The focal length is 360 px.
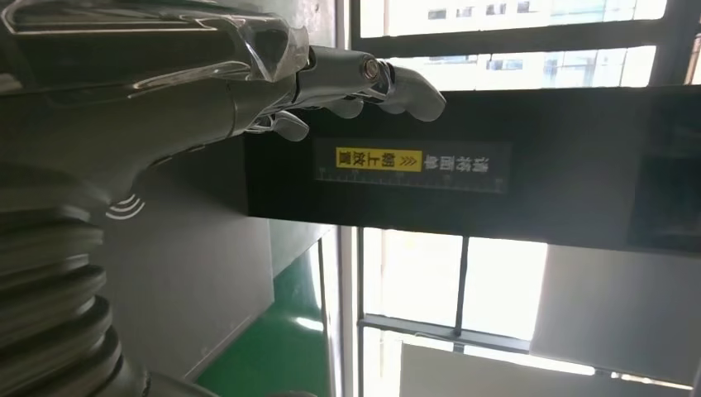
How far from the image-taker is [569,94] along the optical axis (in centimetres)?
26.5

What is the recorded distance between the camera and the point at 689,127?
0.25 metres

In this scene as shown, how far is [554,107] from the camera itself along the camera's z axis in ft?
0.88

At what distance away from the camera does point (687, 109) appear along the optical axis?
0.25m

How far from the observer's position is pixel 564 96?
266 millimetres

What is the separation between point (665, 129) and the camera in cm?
25.4
